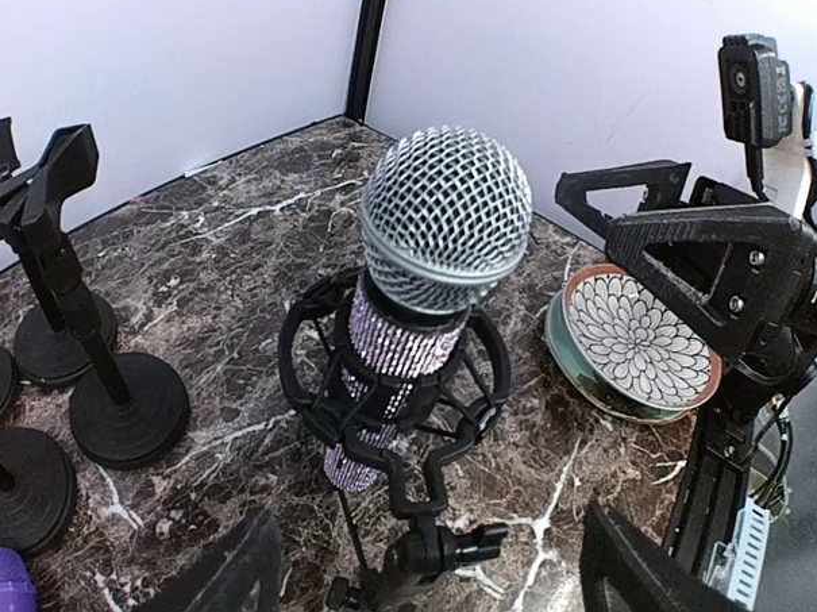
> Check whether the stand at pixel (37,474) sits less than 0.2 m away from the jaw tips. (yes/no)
No
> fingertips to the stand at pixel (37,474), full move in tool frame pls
Left by 0.296 m; down by 0.142 m; forward by 0.107 m
